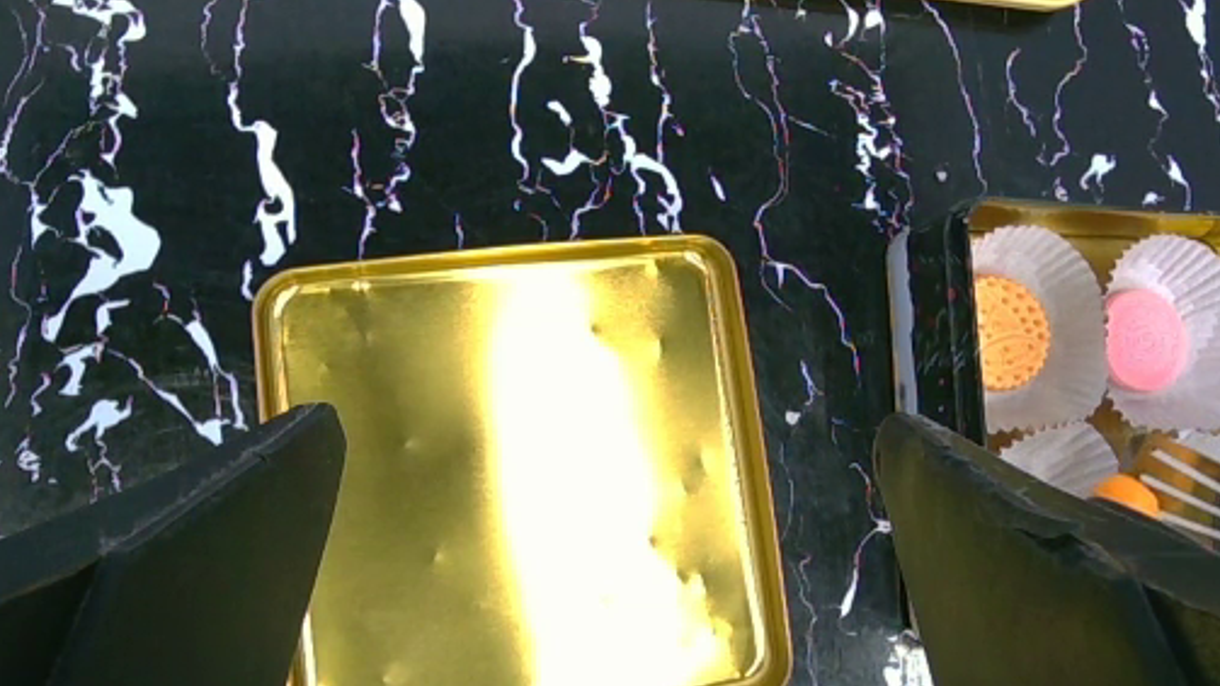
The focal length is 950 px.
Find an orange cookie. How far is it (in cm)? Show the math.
Position in the image: (1015, 326)
Opposite edges: (1009, 279), (1018, 386)
Size in pixels = sqrt((1018 - 1009)^2 + (386 - 279)^2) = 107 px
True size: about 4.4 cm
Distance from the camera = focal length * true size / size in pixels = 950 * 4.4 / 107 = 39.1 cm
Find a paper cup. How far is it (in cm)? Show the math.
Position in the image: (1213, 393)
Opposite edges: (1187, 238), (1187, 427)
Size in pixels = 427 - 238 = 189 px
True size: about 7.9 cm
Distance from the camera = focal length * true size / size in pixels = 950 * 7.9 / 189 = 39.7 cm
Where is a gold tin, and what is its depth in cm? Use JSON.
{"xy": [551, 575], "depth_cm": 34.0}
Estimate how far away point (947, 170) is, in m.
0.41
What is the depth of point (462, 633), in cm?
33.0
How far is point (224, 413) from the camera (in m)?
0.32
